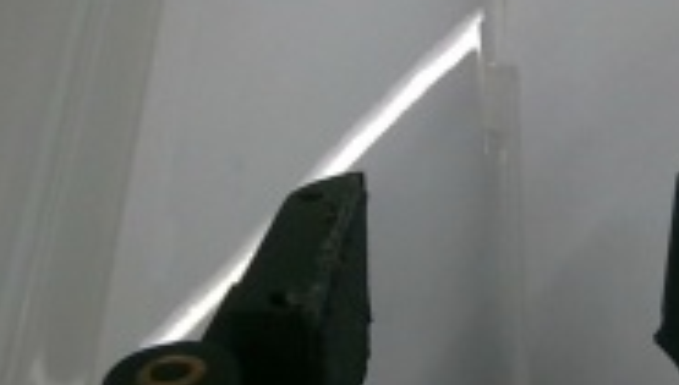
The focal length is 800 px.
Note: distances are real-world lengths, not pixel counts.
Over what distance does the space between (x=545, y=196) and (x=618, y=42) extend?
36mm

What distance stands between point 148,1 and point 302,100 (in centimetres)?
4.4

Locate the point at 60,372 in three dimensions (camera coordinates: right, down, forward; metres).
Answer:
(-0.047, 0.031, 0.144)

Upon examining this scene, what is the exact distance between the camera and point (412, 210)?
5.63 inches

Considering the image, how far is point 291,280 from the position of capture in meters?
0.078

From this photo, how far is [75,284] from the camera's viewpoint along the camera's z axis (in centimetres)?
15.0

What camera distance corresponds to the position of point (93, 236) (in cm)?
15.4

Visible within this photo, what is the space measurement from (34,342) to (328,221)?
0.080m

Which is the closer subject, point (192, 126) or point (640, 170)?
point (640, 170)

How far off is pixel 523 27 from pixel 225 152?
0.207 feet

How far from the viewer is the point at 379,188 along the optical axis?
146mm

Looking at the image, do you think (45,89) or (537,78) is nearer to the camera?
(537,78)

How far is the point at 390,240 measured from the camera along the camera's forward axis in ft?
0.464

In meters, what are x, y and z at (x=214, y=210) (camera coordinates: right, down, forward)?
(-0.022, 0.003, 0.151)

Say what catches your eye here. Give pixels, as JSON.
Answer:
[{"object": "clear plastic box", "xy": [335, 111]}]

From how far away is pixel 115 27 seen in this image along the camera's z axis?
174 millimetres

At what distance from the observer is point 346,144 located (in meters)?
0.152
